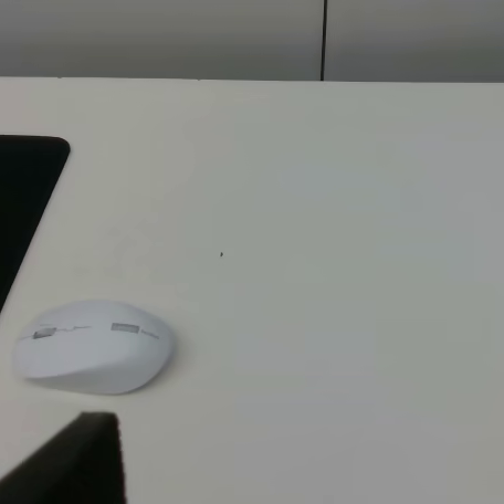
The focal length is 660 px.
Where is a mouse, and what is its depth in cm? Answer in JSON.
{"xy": [93, 347], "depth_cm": 38.5}
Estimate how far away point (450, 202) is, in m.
0.540
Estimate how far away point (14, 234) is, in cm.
51.2
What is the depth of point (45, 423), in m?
0.400
